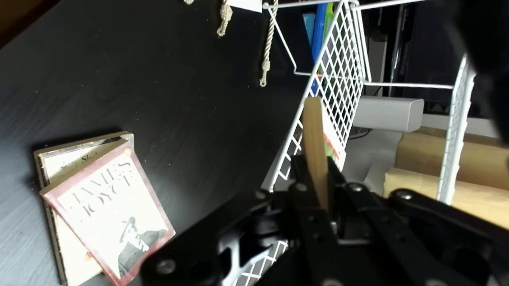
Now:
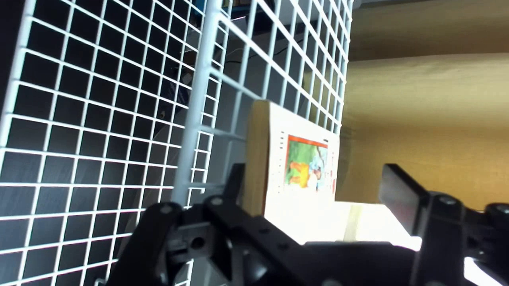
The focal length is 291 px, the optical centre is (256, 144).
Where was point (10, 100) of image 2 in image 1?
[280, 165]
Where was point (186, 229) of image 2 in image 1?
on the gripper
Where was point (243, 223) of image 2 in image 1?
on the gripper
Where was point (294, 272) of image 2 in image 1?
on the gripper
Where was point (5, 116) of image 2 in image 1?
[276, 173]
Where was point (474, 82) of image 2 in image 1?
out of view
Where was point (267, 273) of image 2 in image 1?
on the gripper
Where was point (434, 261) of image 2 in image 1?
on the gripper
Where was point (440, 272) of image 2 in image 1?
on the gripper
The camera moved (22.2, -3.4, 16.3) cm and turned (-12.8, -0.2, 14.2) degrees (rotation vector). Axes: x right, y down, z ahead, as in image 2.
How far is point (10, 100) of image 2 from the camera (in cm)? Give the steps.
In image 1: (280, 165)
Lens distortion: small
Corrected for the turn = (280, 165) rotated by (12.8, 0.2, -14.2) degrees = (278, 93)
Disparity in x = 278 - 10 = 268 px
Pixels from centre = 278 - 256 = 22 px
Depth = (focal length × move right - pixels from centre × move ahead) / disparity = (291 × 22.2 - 22 × 16.3) / 268 = (6460.2 - 358.6) / 268 = 6101.6 / 268 = 22.8 cm
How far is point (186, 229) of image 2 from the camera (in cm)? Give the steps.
In image 1: it moves with the camera, so can't triangulate
Estimated depth ≈ 11.0 cm
